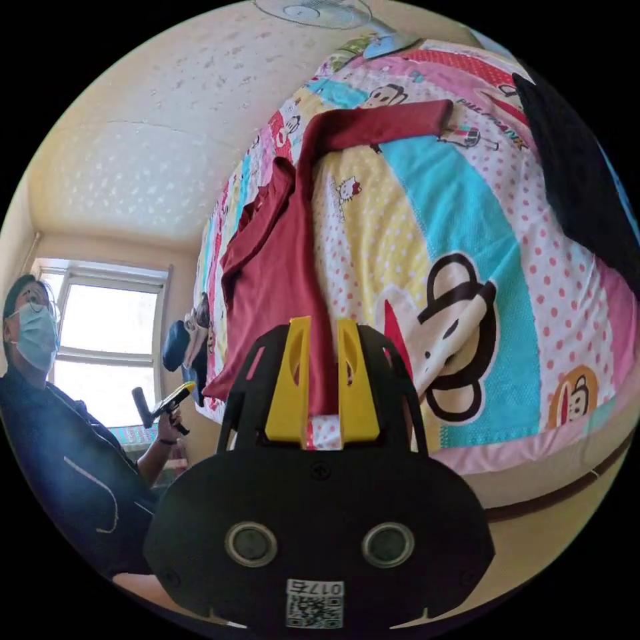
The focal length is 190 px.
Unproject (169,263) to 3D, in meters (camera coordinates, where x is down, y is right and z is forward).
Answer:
(-0.669, -1.596, 1.513)

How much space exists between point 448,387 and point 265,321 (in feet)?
1.195

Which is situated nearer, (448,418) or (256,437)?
(256,437)

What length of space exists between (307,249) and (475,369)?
1.016 ft

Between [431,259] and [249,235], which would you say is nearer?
[431,259]

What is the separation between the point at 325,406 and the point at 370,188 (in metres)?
0.325

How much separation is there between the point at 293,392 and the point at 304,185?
16.57 inches

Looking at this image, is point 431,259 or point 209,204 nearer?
point 431,259

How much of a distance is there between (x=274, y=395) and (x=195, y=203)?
71.25 inches

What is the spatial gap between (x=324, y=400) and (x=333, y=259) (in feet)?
0.681

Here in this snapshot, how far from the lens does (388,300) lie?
8.34 inches

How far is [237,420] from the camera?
65 mm

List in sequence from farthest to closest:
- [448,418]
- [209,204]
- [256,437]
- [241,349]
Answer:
[209,204]
[241,349]
[448,418]
[256,437]

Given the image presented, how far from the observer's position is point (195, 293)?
1.248 meters

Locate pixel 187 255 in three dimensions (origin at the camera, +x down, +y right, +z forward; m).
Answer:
(-0.784, -1.470, 1.646)

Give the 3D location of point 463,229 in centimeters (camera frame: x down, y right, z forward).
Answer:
(-10.3, 15.0, 14.6)

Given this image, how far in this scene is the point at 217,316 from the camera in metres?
0.726

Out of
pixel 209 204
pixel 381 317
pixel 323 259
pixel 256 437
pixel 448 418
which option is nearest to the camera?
pixel 256 437

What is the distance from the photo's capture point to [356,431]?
60mm

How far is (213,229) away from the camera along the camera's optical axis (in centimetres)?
110.0

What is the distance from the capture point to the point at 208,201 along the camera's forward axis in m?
1.161

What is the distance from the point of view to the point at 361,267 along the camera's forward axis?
0.246m

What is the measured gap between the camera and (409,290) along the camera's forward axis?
19.2cm
